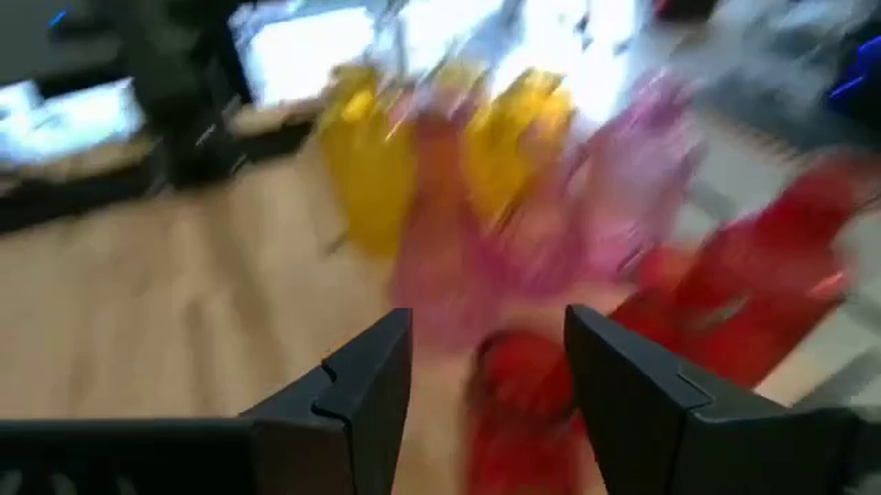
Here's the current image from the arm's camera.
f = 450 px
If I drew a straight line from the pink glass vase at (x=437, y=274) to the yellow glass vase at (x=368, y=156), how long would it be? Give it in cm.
8.8 centimetres
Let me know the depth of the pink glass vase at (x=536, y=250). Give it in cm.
25.2 centimetres
